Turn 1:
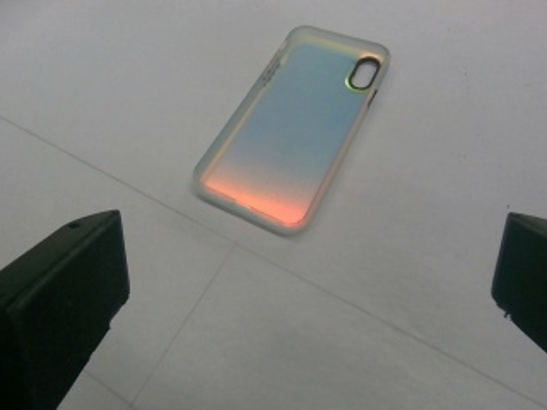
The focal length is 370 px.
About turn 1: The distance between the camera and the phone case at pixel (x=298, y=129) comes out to 23.8 cm.
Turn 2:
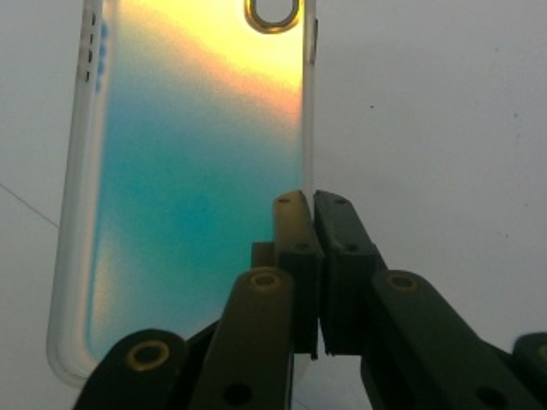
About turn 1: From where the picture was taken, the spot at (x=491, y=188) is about 20.9 cm away.
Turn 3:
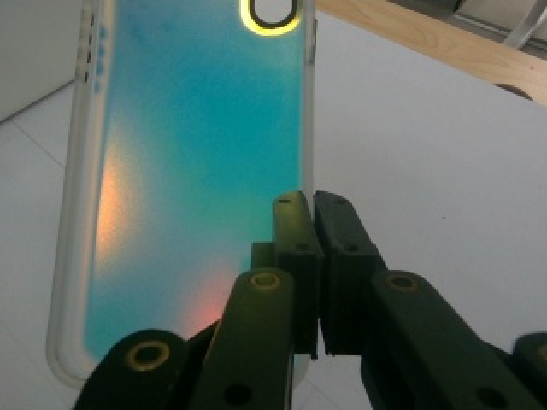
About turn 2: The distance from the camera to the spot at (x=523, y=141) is 18.5 cm.
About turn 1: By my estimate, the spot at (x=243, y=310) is 19.1 cm from the camera.
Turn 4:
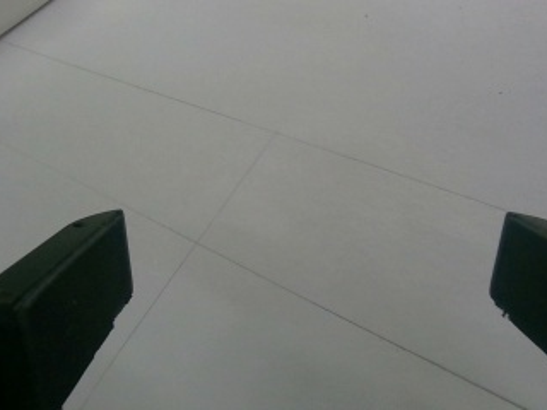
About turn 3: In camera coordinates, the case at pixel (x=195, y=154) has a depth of 10.8 cm.
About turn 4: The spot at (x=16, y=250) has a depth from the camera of 23.4 cm.
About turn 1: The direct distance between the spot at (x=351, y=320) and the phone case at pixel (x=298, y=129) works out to 12.1 cm.
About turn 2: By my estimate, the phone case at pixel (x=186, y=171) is 10.4 cm from the camera.
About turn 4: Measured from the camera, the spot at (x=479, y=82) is 25.1 cm away.
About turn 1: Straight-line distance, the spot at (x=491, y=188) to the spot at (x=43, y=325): 22.0 cm.
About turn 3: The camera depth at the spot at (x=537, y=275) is 23.2 cm.
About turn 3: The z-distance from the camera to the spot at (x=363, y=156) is 28.9 cm.
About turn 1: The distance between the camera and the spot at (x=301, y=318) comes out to 18.7 cm.
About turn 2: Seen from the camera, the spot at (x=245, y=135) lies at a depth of 10.6 cm.
